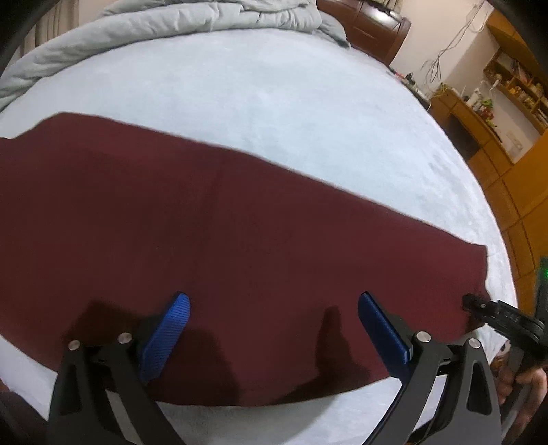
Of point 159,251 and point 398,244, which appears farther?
point 398,244

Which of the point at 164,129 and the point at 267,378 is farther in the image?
the point at 164,129

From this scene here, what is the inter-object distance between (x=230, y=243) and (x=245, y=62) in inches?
15.55

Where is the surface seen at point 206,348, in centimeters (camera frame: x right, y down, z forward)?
(-3.9, 6.7, 10.6)

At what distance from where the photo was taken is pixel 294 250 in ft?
0.499

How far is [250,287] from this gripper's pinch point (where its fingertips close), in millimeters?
14

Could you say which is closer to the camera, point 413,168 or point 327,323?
point 327,323

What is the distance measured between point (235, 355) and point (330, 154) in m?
0.224

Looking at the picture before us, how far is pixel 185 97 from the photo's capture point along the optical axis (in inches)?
8.21

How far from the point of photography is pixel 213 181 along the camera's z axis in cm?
15.7

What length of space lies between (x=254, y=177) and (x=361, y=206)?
0.109 meters

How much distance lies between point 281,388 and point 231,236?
0.349 ft

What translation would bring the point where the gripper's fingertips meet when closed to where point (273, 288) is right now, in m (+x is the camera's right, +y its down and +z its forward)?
(0.000, 0.000, 0.004)

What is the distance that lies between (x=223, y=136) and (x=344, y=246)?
0.154 m

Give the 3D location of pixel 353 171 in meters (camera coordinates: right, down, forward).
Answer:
(0.094, -0.074, 0.231)

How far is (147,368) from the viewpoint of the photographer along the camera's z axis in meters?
0.054

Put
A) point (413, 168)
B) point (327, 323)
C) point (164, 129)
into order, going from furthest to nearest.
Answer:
point (413, 168) → point (164, 129) → point (327, 323)

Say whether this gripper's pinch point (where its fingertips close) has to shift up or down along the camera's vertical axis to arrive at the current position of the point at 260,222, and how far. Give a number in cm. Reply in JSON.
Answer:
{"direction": "up", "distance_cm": 4.3}

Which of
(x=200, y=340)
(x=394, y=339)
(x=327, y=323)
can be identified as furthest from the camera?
(x=327, y=323)

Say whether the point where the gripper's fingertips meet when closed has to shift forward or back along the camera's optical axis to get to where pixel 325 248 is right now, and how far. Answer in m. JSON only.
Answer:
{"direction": "forward", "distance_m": 0.030}

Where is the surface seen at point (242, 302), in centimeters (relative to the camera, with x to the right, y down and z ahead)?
(-1.9, 4.2, 12.5)

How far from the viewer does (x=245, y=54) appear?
0.350 meters

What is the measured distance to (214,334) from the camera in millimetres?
111

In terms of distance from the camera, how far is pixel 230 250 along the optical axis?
13.7cm

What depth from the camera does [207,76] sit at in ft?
0.816

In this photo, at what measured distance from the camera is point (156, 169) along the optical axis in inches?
5.74
